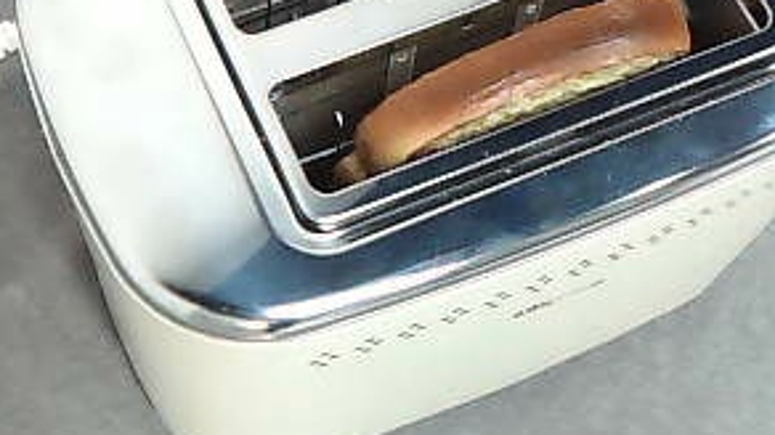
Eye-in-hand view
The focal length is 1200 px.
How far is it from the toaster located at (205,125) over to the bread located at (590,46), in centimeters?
10.7
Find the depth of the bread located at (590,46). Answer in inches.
12.9
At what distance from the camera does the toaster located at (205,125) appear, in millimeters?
319
